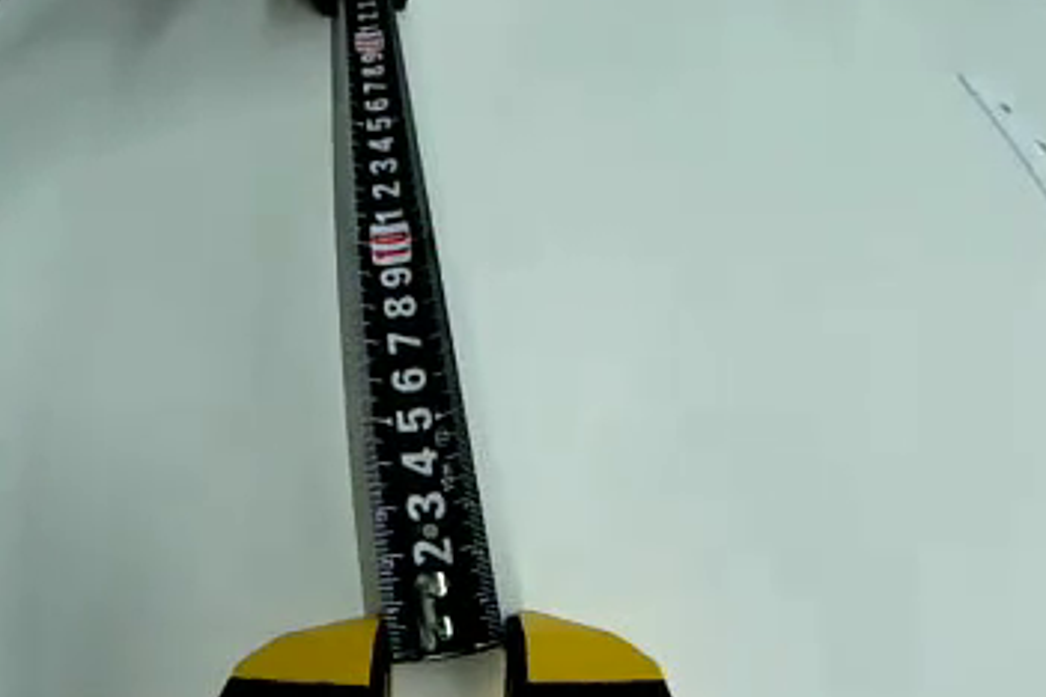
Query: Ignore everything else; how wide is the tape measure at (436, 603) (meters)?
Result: Around 0.025m, I'd say.
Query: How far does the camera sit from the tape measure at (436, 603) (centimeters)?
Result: Somewhere near 11.4cm.
